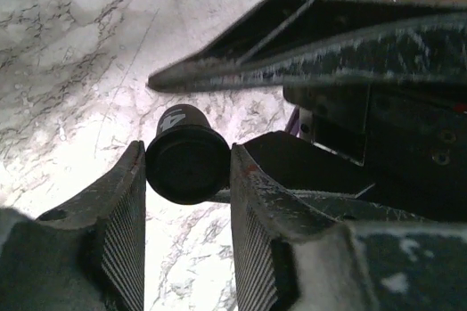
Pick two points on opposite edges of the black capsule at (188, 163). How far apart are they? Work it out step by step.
True span ≈ 4.7 cm
Edges: (188, 104), (188, 204)
Span in the image = 204 - 104 = 100 px
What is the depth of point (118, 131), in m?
0.33
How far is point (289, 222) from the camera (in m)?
0.07
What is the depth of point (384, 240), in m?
0.03
